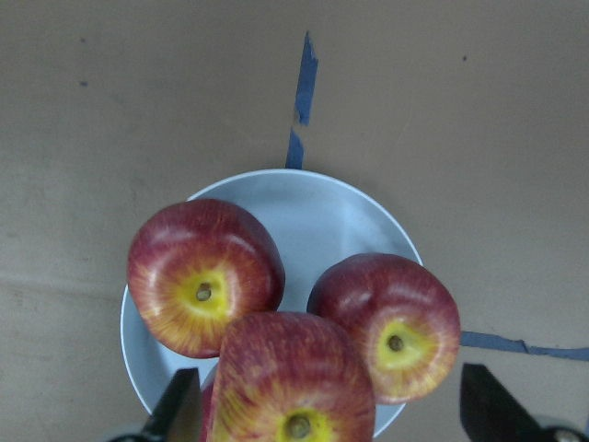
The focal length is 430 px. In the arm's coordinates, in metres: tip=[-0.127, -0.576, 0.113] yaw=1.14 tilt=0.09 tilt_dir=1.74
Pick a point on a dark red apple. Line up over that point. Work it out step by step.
Dark red apple: at (293, 378)
Spot straight below the gripper: (328, 378)
Error right in the image ≈ -0.014 m
Error up in the image ≈ 0.007 m
Image right, in the arm's axes = (cos(yaw), sin(yaw)) = (cos(1.14), sin(1.14)) = (0.418, 0.909)
Image up, in the arm's axes = (-sin(yaw), cos(yaw)) = (-0.909, 0.418)
Move = error right · image right + error up · image up = -0.014 · (0.418, 0.909) + 0.007 · (-0.909, 0.418) = (-0.012, -0.010) m
Target = tip + move = (-0.127, -0.576) + (-0.012, -0.010) = (-0.139, -0.586) m
Distance to move = √((-0.012)² + (-0.010)²) = 0.016 m
Lined up to begin with (within 0.02 m)? 0.016 < 0.02, so yes
